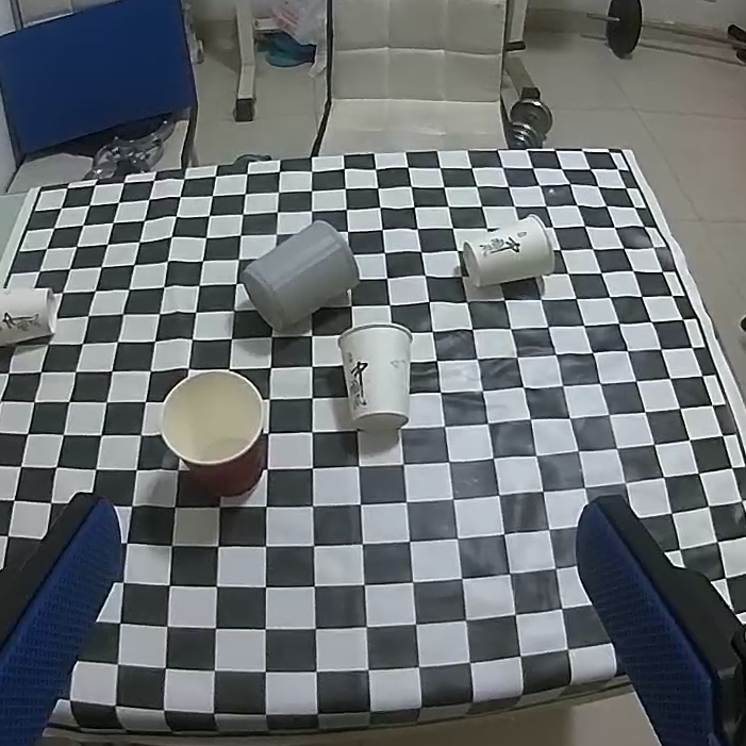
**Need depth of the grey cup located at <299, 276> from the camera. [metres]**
about 0.680 metres

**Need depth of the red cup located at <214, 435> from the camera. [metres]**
about 0.535 metres

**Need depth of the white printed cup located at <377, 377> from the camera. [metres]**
about 0.617 metres

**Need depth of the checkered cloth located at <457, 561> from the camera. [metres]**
about 0.566 metres

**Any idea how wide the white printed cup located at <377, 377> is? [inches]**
about 2.5 inches

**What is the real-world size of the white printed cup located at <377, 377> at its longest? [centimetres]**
about 10.7 centimetres

